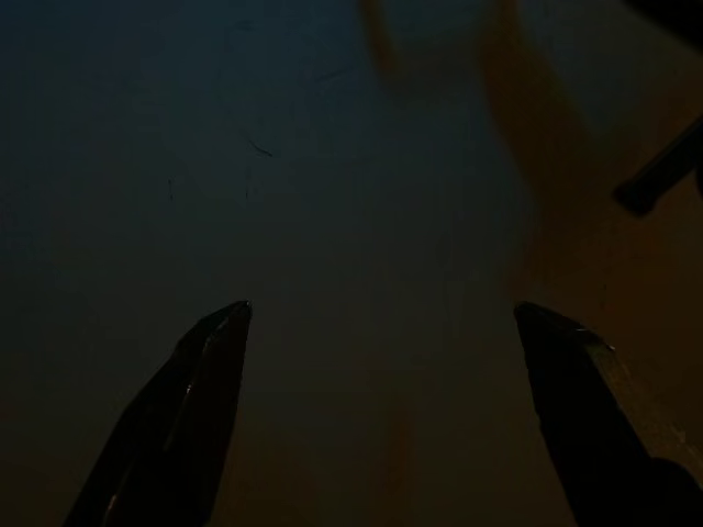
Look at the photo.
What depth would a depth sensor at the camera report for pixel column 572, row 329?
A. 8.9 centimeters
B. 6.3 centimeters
A
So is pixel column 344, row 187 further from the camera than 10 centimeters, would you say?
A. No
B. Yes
B
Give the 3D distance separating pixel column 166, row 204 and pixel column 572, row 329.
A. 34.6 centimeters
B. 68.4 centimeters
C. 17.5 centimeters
C
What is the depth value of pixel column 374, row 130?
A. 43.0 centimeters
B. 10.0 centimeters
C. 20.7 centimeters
C
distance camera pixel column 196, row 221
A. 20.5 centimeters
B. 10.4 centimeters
A
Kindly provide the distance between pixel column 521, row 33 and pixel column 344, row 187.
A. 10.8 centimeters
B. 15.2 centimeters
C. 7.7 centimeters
A
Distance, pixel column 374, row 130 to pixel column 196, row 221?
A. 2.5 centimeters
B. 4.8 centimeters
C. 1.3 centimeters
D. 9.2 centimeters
D
